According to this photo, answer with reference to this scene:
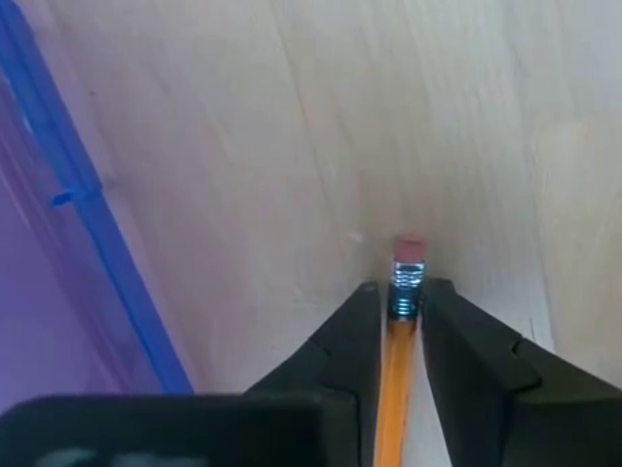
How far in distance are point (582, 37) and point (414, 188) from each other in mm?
46

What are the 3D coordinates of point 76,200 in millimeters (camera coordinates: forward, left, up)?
(105, 53, 8)

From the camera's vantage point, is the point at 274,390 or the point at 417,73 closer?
the point at 274,390

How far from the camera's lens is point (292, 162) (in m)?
0.099

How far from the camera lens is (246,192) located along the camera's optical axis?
0.102 m

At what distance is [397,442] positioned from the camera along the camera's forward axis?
4.45 inches

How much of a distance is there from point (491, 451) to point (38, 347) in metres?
0.110

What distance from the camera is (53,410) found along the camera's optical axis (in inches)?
1.42

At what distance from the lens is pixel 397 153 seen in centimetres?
9.5

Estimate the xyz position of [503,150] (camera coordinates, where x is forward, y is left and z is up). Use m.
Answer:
(0.092, -0.042, 0.018)

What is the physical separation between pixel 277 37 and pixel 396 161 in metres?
0.036

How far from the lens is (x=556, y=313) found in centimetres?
10.0

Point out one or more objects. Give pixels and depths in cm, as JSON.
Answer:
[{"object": "orange pencil", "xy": [396, 378], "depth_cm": 10.6}]

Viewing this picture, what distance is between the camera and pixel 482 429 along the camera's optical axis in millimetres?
66

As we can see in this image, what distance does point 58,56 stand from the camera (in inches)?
3.90

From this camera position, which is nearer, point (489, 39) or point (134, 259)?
point (489, 39)

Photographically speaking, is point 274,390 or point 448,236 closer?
point 274,390

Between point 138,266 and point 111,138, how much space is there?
30 mm
